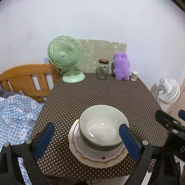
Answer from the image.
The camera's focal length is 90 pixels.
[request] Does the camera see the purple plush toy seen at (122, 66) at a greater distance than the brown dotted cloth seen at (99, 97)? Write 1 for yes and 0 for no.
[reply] 1
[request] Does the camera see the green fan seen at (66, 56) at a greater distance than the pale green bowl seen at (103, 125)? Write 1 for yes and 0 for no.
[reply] 1
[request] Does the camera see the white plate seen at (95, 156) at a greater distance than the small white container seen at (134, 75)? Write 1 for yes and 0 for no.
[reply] 0
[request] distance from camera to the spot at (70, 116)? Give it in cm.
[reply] Approximately 36.3 centimetres
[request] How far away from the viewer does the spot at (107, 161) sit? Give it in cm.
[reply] Approximately 18.4 centimetres
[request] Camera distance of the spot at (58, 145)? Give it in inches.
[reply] Approximately 9.9 inches
